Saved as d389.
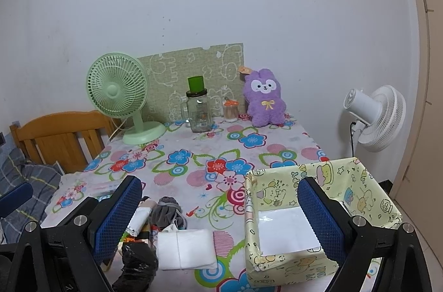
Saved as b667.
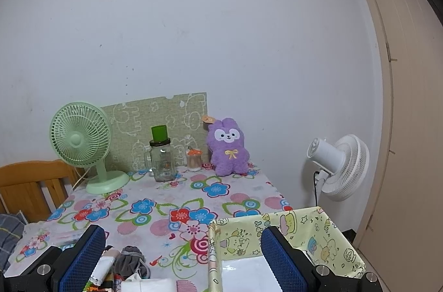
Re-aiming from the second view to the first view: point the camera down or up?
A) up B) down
B

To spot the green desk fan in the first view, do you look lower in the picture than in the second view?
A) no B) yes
A

